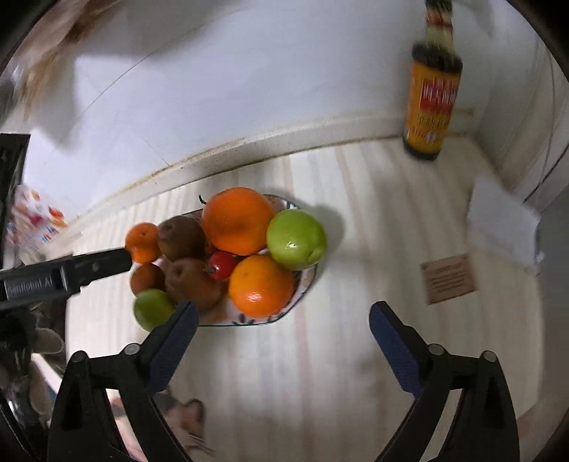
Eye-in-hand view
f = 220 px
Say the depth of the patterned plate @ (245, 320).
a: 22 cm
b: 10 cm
a

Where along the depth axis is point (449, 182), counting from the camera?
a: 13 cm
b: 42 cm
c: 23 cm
c

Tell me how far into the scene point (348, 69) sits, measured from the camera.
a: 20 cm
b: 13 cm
a

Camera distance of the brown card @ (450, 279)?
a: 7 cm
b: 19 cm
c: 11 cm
b

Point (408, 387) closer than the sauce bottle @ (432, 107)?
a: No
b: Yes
b

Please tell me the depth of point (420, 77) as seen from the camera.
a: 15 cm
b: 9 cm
a

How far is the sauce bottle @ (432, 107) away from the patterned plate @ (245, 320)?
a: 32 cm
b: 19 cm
a

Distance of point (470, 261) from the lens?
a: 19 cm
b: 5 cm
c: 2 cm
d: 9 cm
a

